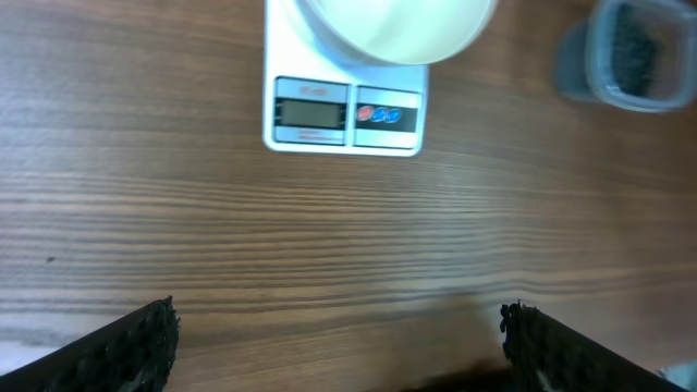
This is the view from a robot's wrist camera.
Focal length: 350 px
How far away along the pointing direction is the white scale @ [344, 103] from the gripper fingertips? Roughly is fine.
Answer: 25 centimeters
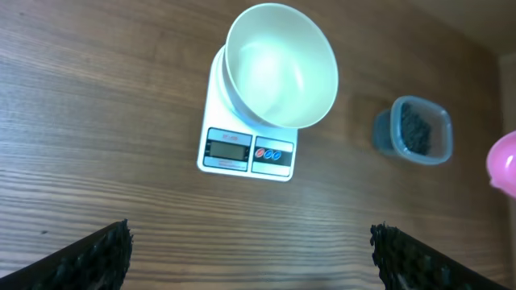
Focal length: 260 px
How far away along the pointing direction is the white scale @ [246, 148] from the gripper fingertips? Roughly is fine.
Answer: 27 centimeters
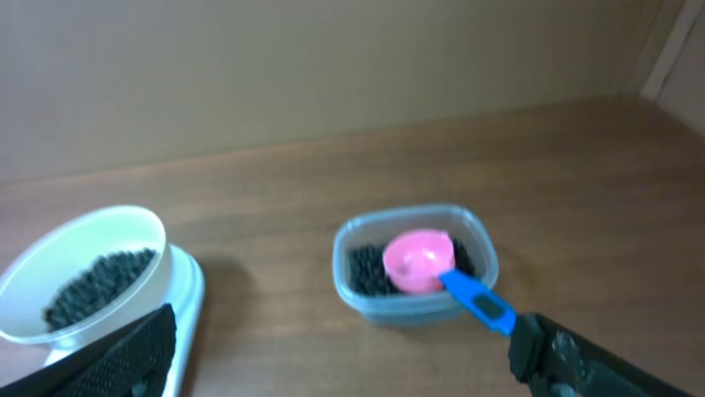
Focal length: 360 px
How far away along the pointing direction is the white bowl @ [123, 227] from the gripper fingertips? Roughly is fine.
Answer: 31 centimeters
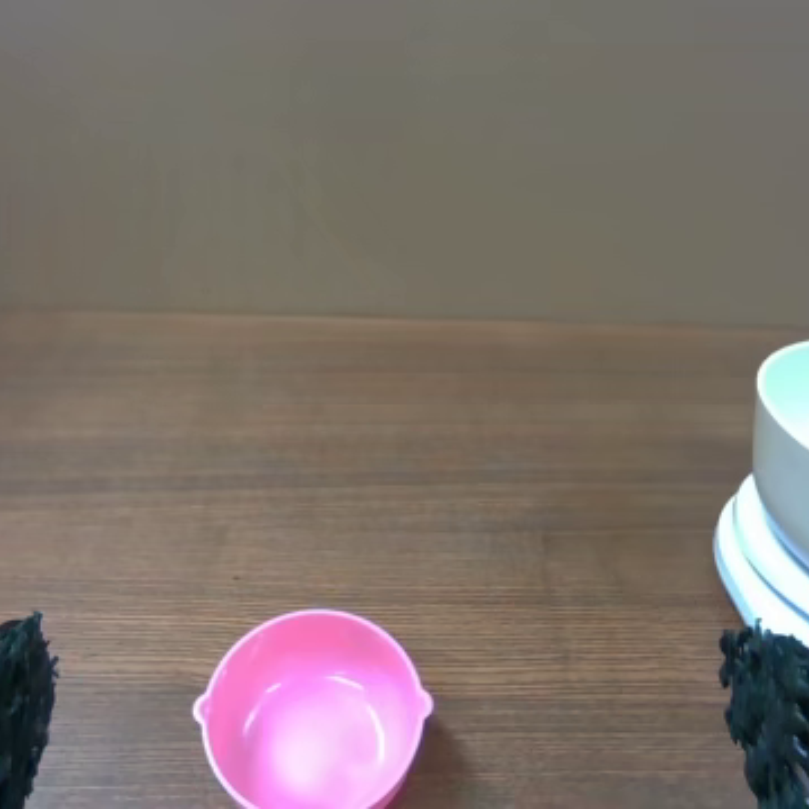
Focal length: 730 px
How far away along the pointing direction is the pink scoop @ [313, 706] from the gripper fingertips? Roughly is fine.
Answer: 13 centimeters
